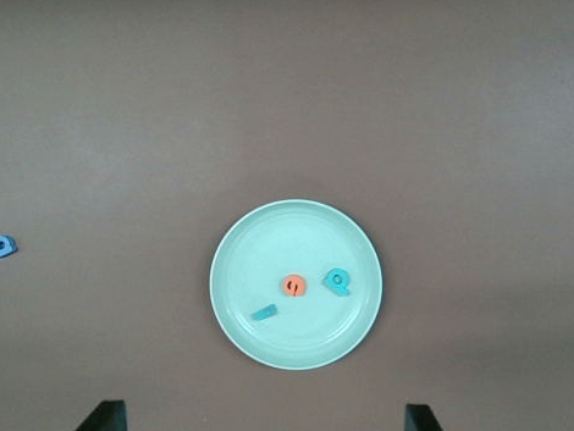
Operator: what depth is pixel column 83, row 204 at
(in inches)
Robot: It's 22.7 in away.
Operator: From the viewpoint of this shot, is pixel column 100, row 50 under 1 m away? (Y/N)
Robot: Y
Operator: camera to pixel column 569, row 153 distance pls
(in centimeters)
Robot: Maybe 54.5 cm.
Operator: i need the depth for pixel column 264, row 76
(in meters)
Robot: That's 0.561 m.
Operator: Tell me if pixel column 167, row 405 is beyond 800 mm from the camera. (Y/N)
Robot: N
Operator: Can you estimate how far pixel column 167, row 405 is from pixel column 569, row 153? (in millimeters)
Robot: Approximately 572 mm.
